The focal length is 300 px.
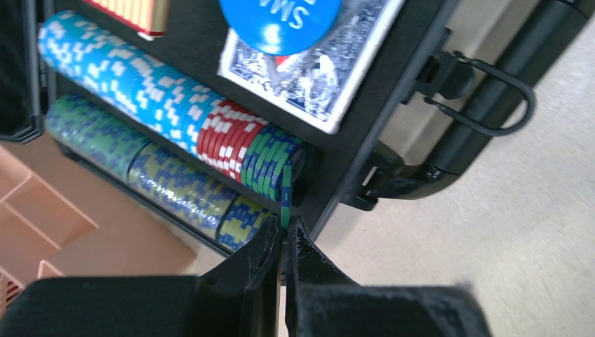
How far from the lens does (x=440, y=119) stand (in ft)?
0.584

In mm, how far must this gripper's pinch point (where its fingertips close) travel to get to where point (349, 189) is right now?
38

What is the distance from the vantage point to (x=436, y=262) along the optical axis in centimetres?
21.7

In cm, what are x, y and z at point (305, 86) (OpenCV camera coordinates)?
(0.2, -3.9, 13.7)

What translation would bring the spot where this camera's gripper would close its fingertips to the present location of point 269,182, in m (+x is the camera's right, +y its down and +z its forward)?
(-0.009, -0.019, 0.006)

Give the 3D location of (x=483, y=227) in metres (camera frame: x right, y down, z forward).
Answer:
(0.118, 0.036, 0.195)

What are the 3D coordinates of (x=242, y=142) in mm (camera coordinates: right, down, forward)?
(-30, -14, 153)

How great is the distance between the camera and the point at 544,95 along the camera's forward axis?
6.19 inches

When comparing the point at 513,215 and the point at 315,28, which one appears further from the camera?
the point at 513,215

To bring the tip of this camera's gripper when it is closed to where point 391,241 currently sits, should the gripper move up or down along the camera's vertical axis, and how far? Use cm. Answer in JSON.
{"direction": "down", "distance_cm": 2.6}

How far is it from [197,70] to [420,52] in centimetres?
11.1

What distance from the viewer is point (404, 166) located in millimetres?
171

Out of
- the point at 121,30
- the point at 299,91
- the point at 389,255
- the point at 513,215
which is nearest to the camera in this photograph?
the point at 299,91

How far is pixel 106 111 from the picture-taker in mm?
196

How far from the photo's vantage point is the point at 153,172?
185 mm

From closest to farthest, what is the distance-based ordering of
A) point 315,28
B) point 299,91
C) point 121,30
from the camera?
point 315,28 < point 299,91 < point 121,30

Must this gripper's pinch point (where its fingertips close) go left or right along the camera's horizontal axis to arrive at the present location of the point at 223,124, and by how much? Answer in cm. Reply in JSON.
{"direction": "left", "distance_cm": 3.2}

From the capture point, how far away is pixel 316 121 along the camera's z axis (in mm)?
143

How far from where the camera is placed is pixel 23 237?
27.9 centimetres

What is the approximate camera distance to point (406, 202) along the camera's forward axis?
0.206 metres

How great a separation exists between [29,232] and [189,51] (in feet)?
0.871

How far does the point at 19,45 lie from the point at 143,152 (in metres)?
0.112

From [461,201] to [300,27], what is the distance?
5.90 inches

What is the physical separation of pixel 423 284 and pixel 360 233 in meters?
0.062

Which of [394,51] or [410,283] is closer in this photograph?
[394,51]

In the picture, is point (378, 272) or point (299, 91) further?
point (378, 272)

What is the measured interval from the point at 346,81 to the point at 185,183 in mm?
114
